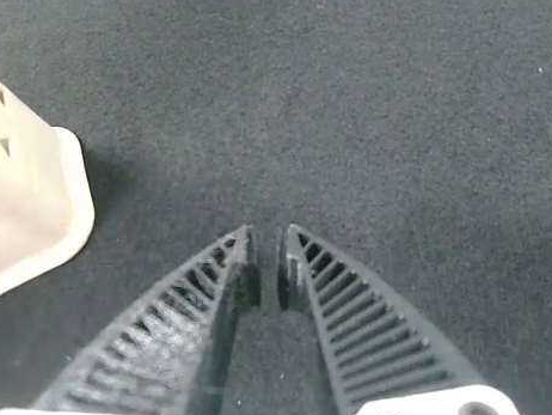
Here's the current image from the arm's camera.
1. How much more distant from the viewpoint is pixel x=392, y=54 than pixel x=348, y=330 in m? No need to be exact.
0.11 m
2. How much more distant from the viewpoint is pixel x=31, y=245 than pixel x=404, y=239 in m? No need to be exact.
0.03 m
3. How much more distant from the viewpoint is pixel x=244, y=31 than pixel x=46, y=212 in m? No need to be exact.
0.04 m
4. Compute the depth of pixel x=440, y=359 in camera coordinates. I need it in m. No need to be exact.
0.09 m
